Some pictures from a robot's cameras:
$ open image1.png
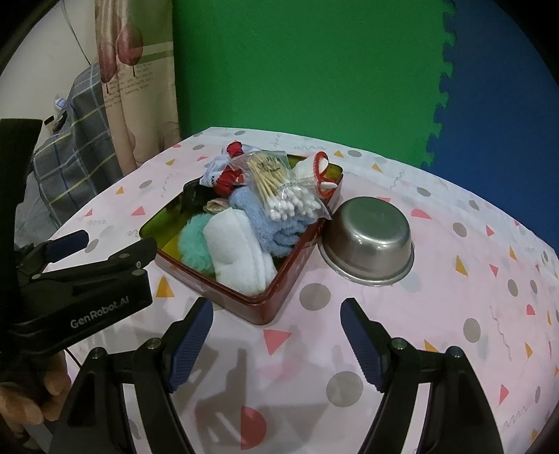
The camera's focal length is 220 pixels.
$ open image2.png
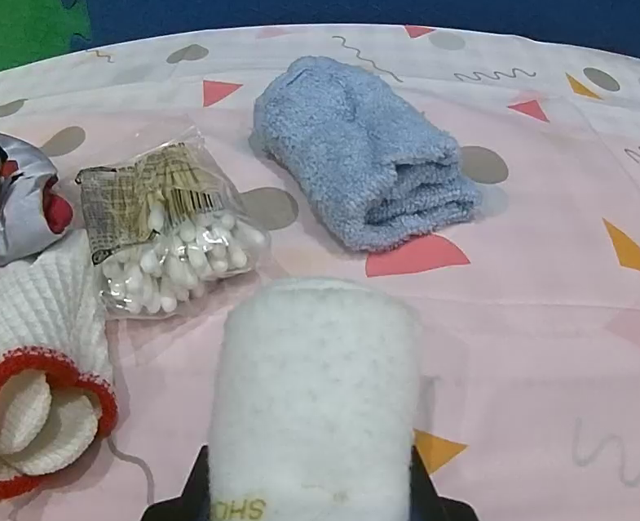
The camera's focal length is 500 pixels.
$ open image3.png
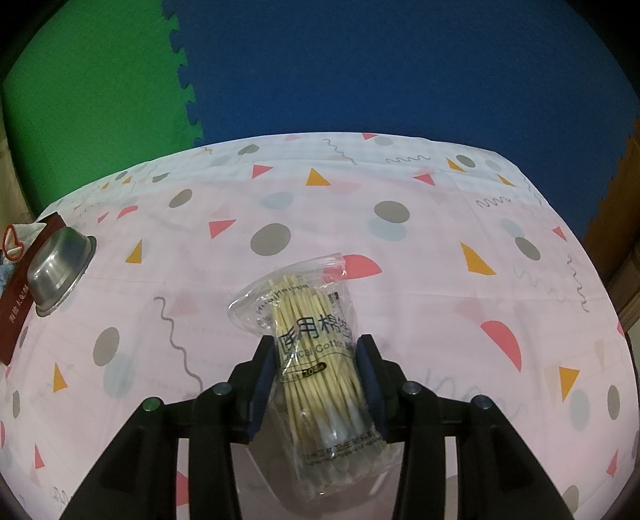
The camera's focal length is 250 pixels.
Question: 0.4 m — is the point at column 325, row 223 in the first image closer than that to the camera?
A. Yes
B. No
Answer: A.

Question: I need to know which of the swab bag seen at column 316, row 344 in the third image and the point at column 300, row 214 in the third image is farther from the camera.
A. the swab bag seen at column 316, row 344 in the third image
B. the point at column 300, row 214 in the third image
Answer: B.

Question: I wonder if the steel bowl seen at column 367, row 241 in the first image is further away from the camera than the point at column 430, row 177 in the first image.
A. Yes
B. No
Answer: B.

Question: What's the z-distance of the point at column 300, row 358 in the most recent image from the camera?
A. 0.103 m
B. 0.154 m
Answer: A.

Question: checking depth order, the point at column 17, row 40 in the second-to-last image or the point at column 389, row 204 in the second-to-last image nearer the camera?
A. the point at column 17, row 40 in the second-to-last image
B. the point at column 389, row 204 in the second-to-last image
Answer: B.

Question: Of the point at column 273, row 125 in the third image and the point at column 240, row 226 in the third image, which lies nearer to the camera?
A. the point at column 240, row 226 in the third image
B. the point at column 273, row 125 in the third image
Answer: A.

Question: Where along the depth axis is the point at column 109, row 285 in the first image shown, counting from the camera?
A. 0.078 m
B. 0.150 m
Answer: A.

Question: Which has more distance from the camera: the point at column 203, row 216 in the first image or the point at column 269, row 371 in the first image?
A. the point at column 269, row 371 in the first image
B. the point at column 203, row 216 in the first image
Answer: B.

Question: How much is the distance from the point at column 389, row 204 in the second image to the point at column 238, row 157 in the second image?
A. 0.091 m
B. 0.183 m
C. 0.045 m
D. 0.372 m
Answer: A.

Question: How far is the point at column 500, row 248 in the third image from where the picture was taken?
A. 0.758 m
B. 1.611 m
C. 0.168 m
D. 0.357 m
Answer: C.

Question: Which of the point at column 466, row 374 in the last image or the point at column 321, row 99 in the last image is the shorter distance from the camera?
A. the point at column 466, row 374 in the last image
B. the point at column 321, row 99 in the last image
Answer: A.

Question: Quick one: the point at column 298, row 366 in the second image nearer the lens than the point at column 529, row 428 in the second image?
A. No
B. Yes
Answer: B.

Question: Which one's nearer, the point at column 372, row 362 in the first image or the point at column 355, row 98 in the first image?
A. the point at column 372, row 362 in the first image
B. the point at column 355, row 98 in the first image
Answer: A.

